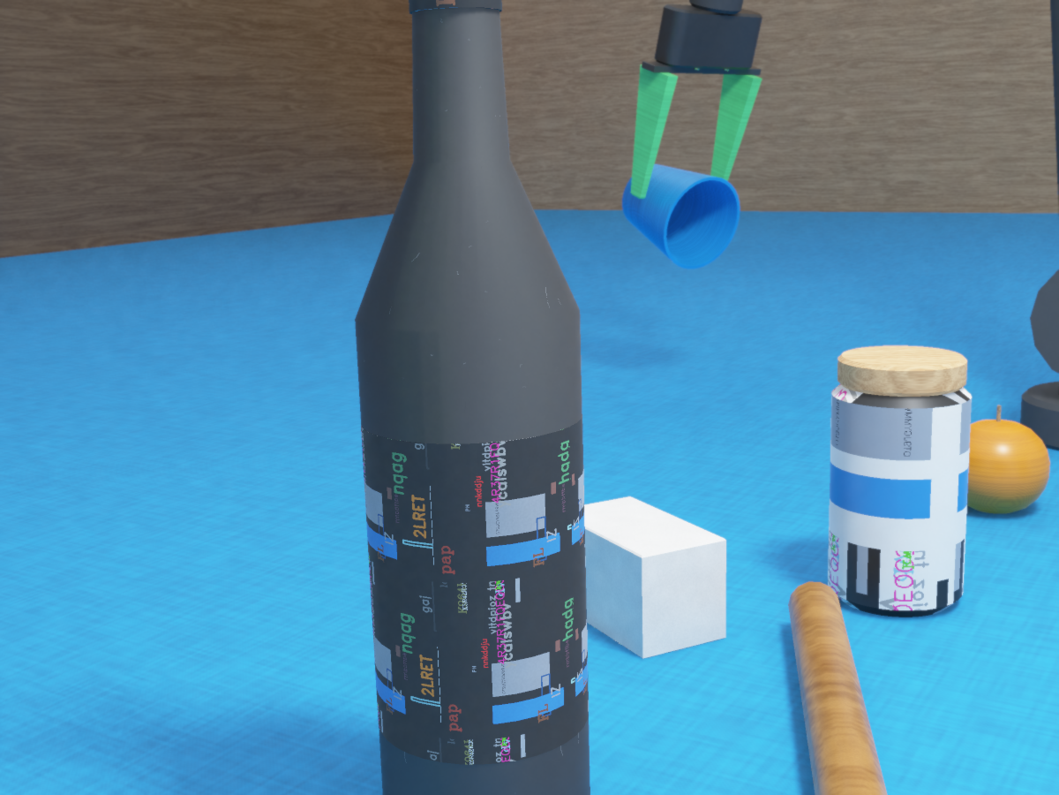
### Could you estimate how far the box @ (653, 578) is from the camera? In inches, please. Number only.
23.2

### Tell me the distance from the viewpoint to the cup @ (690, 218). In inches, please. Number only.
46.9

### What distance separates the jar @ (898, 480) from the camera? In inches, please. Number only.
24.3

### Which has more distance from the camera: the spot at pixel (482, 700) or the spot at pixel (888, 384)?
spot at pixel (888, 384)

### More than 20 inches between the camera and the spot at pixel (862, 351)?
Yes.

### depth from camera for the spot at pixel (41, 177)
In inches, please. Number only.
116.7

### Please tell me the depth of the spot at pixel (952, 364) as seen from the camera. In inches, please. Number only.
24.1

